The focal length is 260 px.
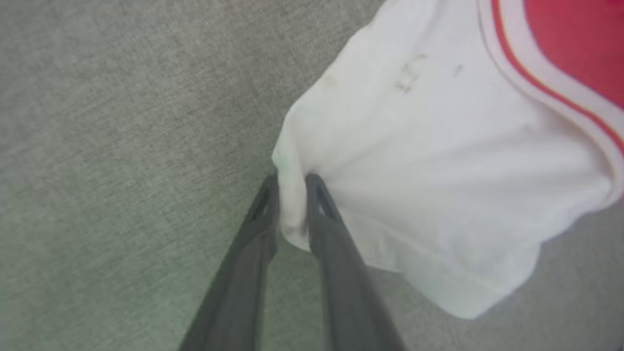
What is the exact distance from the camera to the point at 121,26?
8.0 cm

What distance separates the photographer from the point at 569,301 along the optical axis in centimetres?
12.9

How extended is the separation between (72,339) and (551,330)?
0.732 feet

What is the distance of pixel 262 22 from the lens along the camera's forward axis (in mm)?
85

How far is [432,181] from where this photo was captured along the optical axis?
0.101 m

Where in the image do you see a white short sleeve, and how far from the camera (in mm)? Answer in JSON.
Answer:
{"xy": [440, 157], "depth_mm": 100}

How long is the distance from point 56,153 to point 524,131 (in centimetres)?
17.8

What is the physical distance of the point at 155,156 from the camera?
0.285ft

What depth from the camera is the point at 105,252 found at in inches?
3.53

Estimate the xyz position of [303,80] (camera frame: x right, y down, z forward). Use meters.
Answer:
(-0.003, -0.034, 0.090)

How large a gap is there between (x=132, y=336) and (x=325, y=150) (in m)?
0.104

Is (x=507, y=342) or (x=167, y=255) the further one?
(x=507, y=342)

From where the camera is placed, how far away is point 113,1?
79 millimetres

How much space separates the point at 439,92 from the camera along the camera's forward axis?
9.8cm

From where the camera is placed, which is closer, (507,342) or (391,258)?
(391,258)

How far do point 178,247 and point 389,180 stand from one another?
0.083 meters

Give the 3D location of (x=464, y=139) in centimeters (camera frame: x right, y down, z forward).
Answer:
(6.0, -1.4, 10.1)
